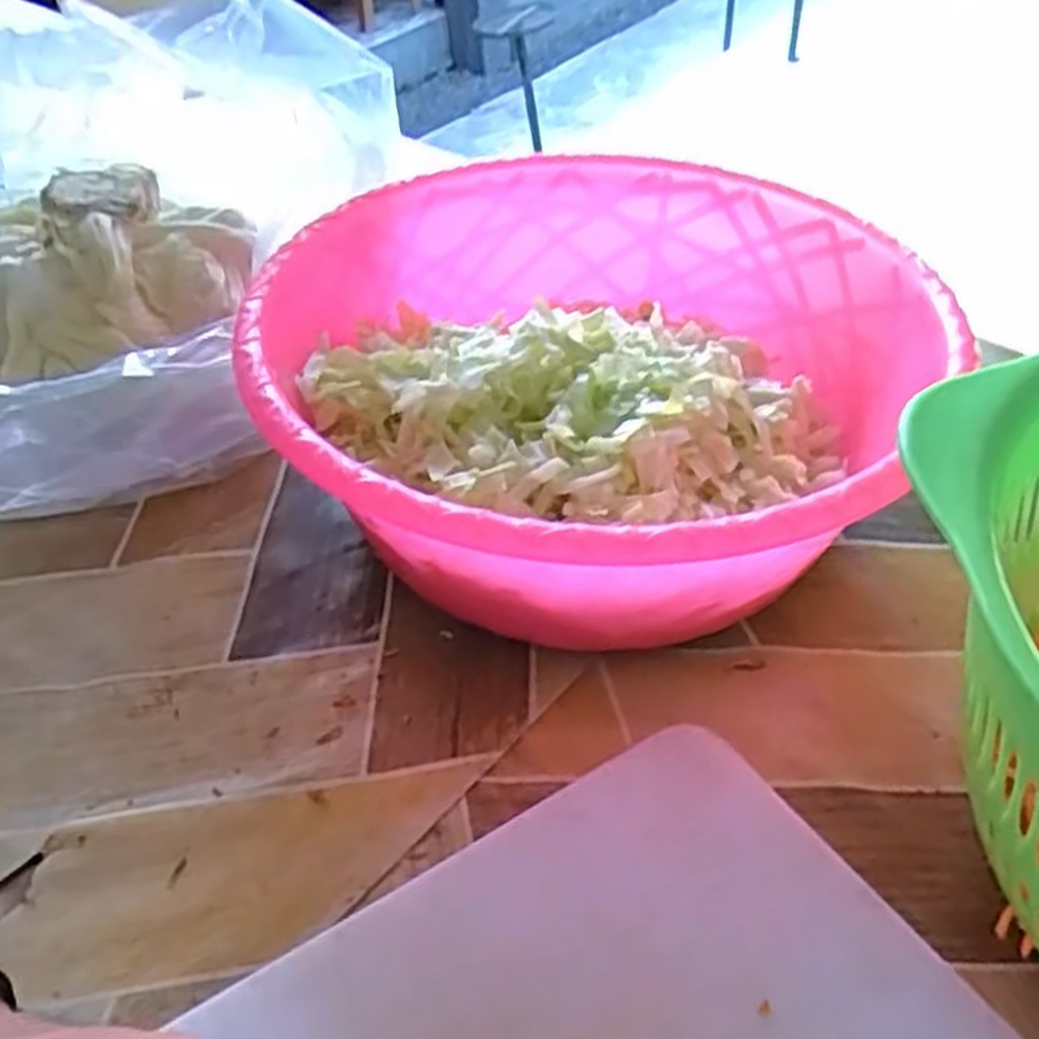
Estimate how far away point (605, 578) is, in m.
0.33
